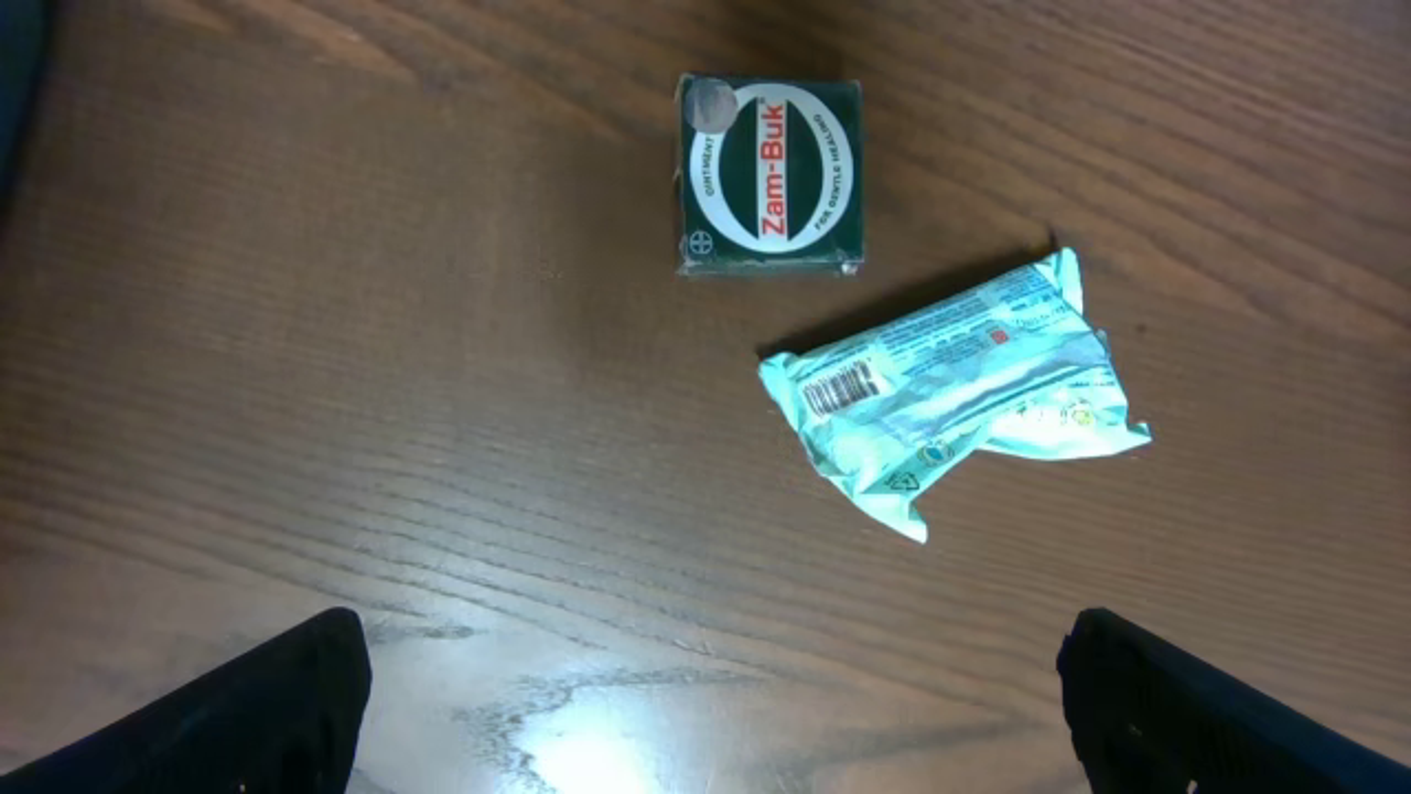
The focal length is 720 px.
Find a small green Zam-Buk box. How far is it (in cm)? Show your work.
Position in the image: (772, 131)
Edges: (770, 80), (770, 272)
Size in pixels = 272 - 80 = 192 px
Actual size ≈ 6.3 cm
Depth = focal length × actual size / size in pixels = 720 × 6.3 / 192 = 23.6 cm
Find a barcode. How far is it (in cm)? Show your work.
Position in the image: (845, 387)
Edges: (809, 402), (872, 376)
Size in pixels = √((872 - 809)² + (402 - 376)²) = 68 px
Actual size ≈ 2.3 cm
Depth = focal length × actual size / size in pixels = 720 × 2.3 / 68 = 24.4 cm
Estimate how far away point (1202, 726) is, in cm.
6.8
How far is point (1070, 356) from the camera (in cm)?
24.1
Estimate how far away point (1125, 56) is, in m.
0.282
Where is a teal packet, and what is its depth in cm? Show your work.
Position in the image: (977, 376)
Edges: (813, 463), (1104, 342)
Size in pixels = √((1104 - 813)² + (463 - 342)²) = 315 px
Actual size ≈ 10.7 cm
Depth = focal length × actual size / size in pixels = 720 × 10.7 / 315 = 24.5 cm
